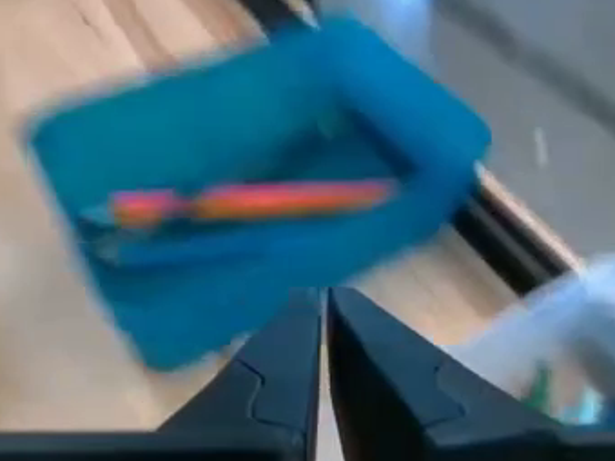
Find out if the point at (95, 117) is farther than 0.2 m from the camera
Yes

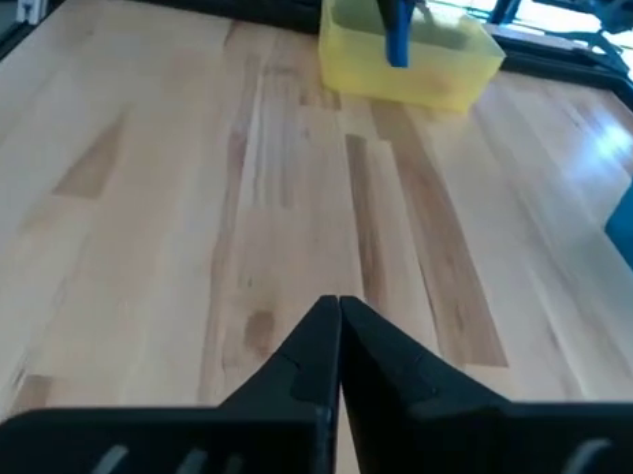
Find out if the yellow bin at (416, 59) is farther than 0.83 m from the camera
No

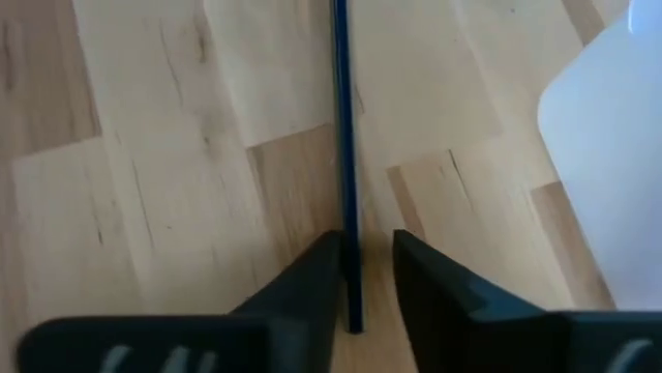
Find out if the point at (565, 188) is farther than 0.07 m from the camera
Yes

